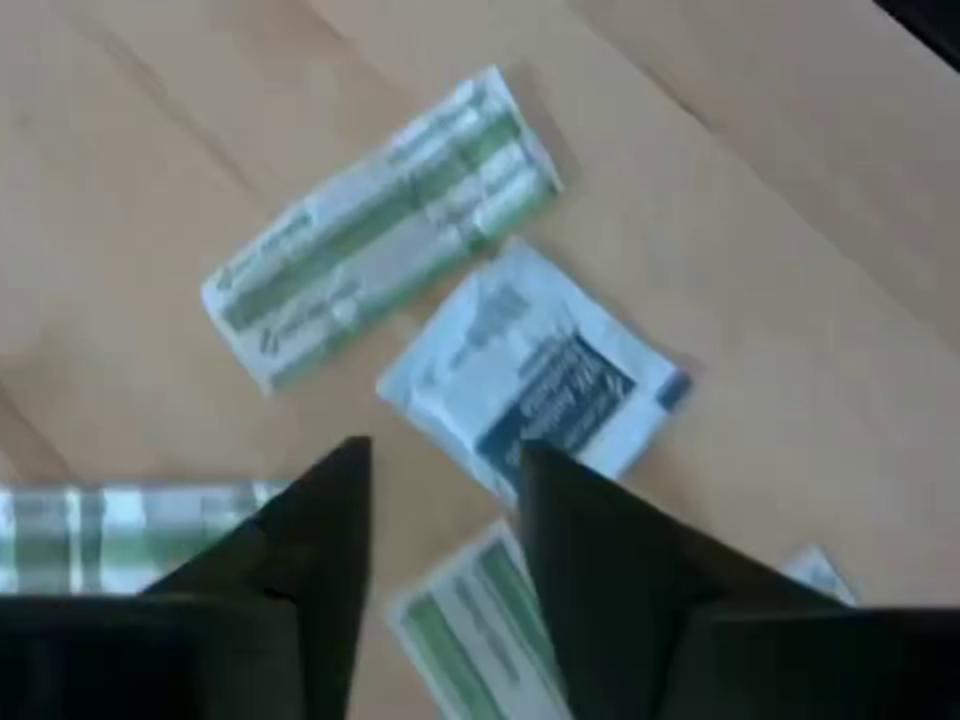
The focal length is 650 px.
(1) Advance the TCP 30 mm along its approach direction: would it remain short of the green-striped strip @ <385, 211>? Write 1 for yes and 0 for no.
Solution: 1
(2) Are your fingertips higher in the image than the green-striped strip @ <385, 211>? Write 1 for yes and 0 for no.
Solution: 0
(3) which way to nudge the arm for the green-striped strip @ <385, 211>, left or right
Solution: left
